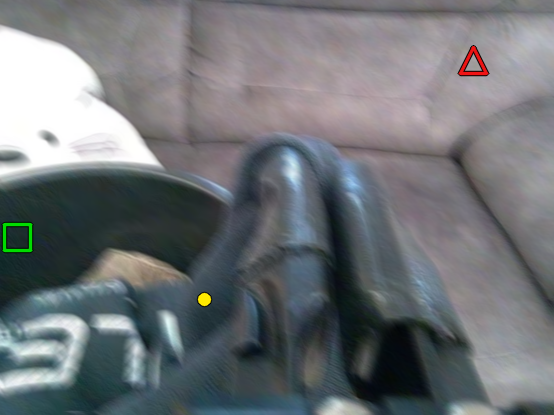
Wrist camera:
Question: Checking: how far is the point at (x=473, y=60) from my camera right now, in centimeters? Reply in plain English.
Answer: Looks like 76.0 centimetres.

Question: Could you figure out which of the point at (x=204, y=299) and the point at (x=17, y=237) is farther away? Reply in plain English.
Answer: The farther one is the point at (x=17, y=237).

